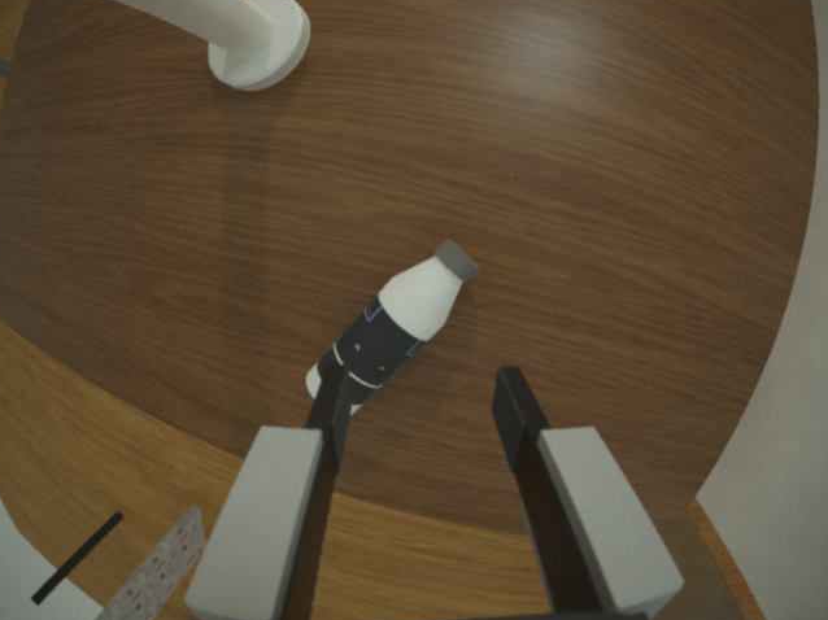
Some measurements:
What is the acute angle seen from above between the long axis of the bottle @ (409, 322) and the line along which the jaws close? 49 degrees
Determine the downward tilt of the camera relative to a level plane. 73 degrees
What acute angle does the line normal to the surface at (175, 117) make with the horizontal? 90 degrees
